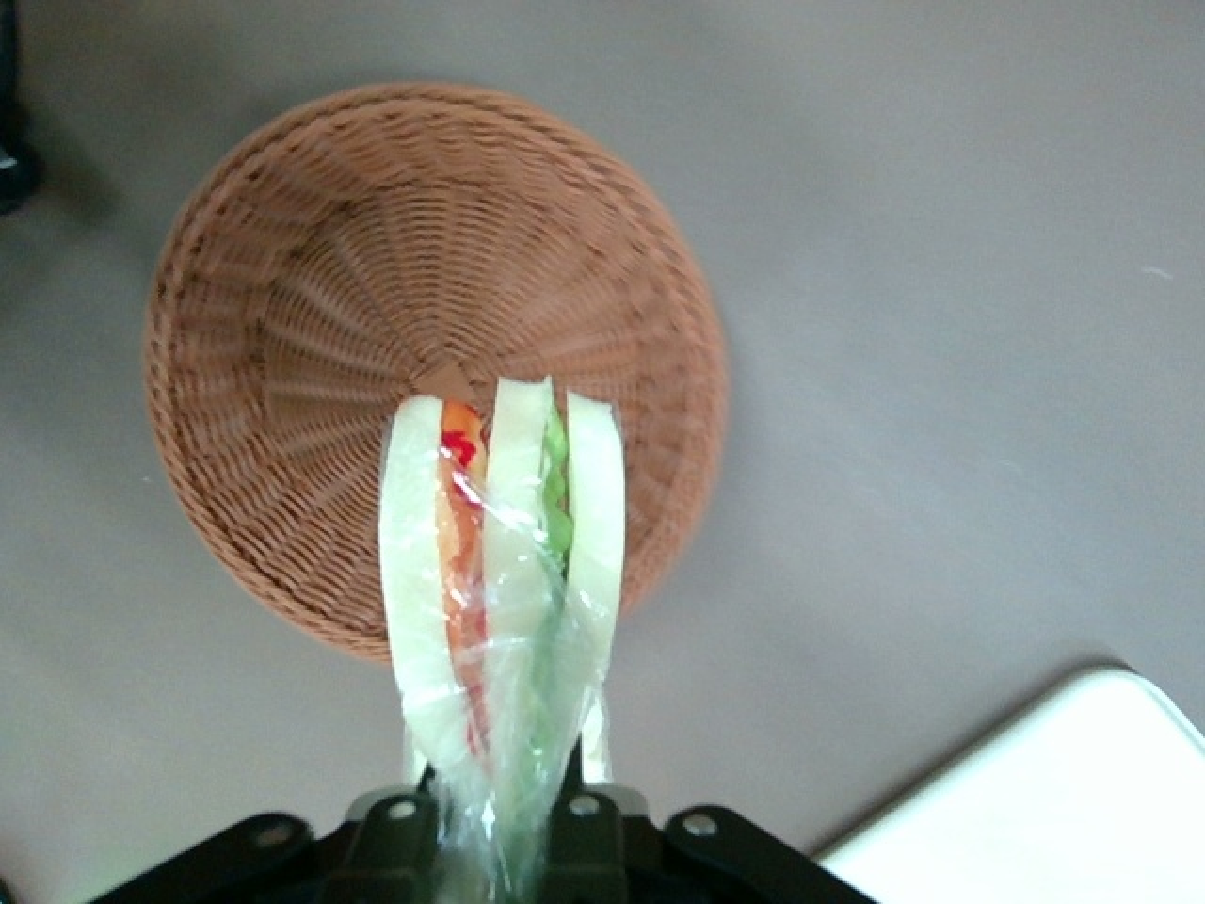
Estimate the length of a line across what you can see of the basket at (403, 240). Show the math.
Actual size: about 28.9 cm
Edges: (153, 420), (710, 303)
Size in the image = sqrt((710 - 153)^2 + (420 - 303)^2) = 569 px
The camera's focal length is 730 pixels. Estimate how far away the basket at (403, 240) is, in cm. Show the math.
Distance from the camera = focal length * actual size / size in the image = 730 * 28.9 / 569 = 37.1 cm
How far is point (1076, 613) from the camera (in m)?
0.420
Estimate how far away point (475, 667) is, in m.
0.132
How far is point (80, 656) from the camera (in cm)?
47.2
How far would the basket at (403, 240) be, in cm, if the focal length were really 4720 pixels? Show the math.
Distance from the camera = focal length * actual size / size in the image = 4720 * 28.9 / 569 = 239.7 cm
